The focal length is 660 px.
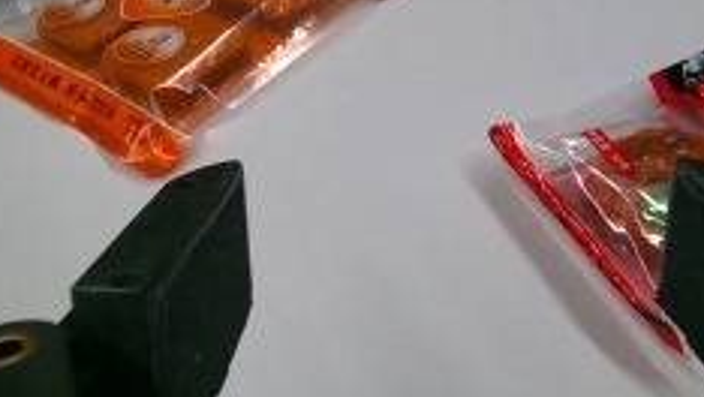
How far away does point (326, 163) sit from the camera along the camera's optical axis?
295 mm

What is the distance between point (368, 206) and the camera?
27.6 cm

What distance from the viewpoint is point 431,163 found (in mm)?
286

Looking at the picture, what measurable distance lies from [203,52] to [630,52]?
0.711ft

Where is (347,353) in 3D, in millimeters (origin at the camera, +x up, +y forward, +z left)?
(-54, 232, 1)

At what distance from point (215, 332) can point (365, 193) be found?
19.8 centimetres

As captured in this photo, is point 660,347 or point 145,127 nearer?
point 660,347

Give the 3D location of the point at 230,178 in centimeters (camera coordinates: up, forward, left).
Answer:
(0.3, 9.3, 1.7)

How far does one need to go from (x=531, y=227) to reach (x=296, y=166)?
10.7cm

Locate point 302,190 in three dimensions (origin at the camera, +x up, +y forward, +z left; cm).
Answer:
(0.4, 28.6, 2.1)

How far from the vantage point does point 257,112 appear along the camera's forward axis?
325mm

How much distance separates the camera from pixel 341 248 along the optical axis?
10.34 inches

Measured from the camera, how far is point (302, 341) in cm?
23.8

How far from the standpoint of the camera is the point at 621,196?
9.20 inches

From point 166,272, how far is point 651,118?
0.803ft

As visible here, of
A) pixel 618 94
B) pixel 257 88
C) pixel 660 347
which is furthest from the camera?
pixel 257 88

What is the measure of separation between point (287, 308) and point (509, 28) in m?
0.197

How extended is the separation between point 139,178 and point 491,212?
0.160 m

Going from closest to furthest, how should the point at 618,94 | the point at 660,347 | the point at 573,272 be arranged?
the point at 660,347 → the point at 573,272 → the point at 618,94

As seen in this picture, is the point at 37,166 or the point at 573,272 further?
the point at 37,166

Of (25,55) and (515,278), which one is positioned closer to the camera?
(515,278)

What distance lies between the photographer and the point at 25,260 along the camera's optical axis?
0.283 meters

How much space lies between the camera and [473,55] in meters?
0.333
